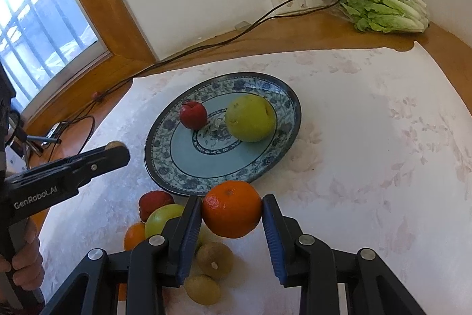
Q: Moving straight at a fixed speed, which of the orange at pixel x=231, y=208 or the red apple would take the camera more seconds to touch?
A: The red apple
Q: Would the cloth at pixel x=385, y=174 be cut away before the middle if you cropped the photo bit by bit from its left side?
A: No
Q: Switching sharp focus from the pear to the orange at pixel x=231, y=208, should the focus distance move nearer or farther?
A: Nearer
